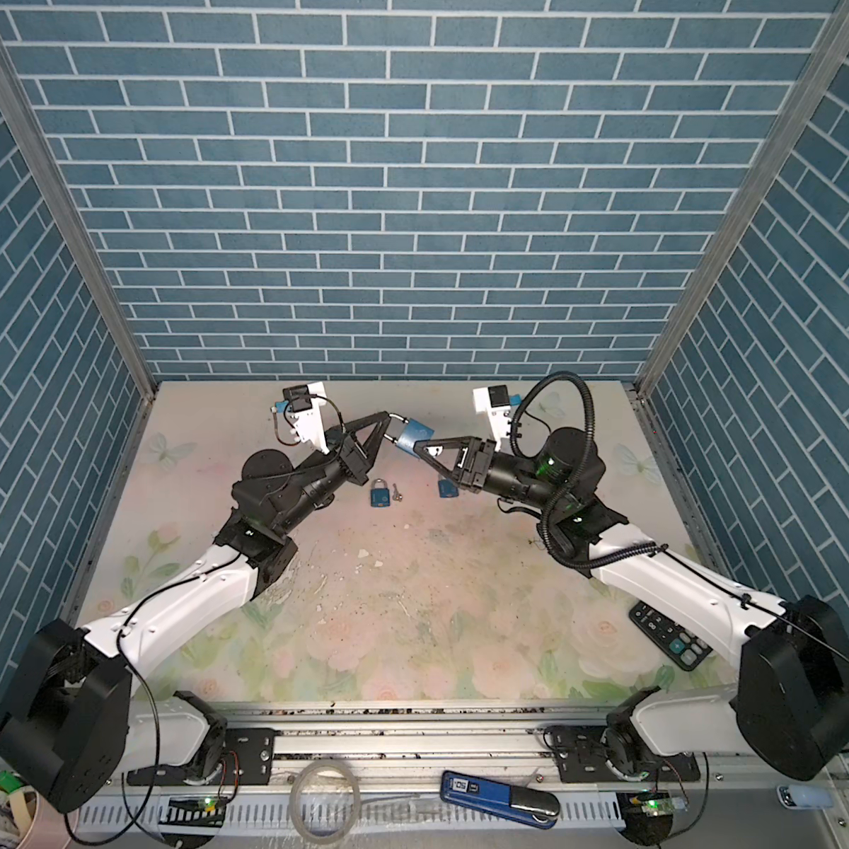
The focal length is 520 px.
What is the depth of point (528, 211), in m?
0.945
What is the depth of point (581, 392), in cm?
56.3
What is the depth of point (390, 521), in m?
1.008
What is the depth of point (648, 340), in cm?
118.3
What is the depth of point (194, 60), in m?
0.765
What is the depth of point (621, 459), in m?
1.111
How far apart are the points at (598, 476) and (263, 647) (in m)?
0.594
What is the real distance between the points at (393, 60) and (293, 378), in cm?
67.7
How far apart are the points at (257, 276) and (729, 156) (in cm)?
86.1
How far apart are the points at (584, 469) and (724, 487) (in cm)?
62.6
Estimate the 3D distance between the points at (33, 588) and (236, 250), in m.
0.689
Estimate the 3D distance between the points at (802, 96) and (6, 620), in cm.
144.4
